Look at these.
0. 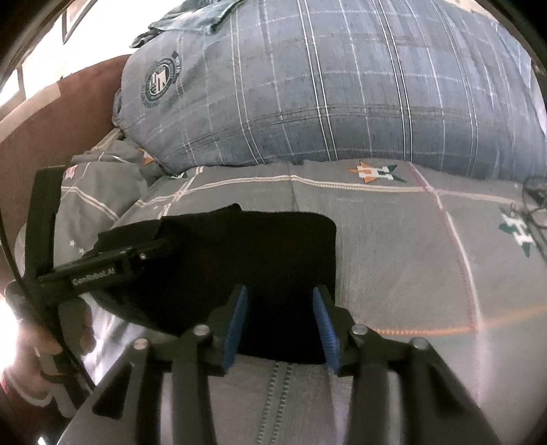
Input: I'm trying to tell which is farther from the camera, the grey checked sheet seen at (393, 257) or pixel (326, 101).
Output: Pixel (326, 101).
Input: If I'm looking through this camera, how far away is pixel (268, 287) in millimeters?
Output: About 167 mm.
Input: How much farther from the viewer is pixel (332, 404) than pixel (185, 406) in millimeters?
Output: About 69 mm.
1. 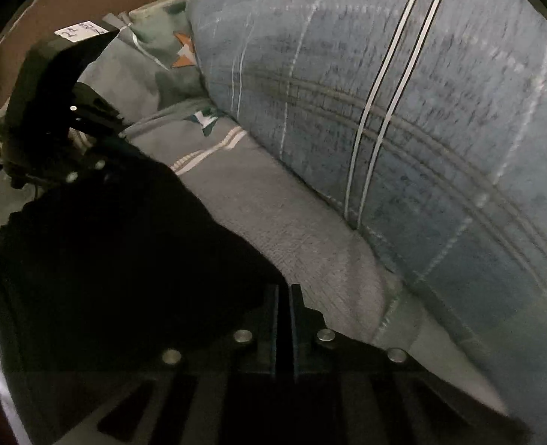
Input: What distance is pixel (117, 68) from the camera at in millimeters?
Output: About 236 mm.
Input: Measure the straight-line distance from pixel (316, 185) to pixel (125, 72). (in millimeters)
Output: About 335 mm.
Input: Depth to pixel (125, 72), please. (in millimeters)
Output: About 243 mm.
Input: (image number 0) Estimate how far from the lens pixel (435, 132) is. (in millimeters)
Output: About 276 mm.
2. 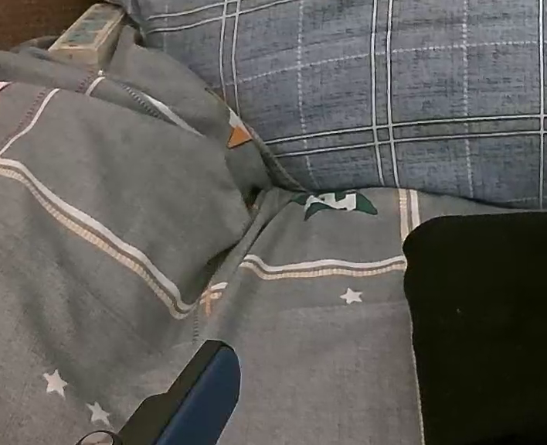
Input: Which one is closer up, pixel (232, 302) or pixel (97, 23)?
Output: Pixel (232, 302).
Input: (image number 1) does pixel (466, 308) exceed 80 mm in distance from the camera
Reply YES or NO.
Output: YES.
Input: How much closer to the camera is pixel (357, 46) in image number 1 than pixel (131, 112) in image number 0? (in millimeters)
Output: 317 mm.
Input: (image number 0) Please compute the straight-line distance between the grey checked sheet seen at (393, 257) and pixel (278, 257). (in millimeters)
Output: About 110 mm.
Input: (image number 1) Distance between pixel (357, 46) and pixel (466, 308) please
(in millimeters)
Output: About 201 mm.
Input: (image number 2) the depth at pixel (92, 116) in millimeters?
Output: About 389 mm.
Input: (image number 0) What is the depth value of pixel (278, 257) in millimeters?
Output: About 179 mm.
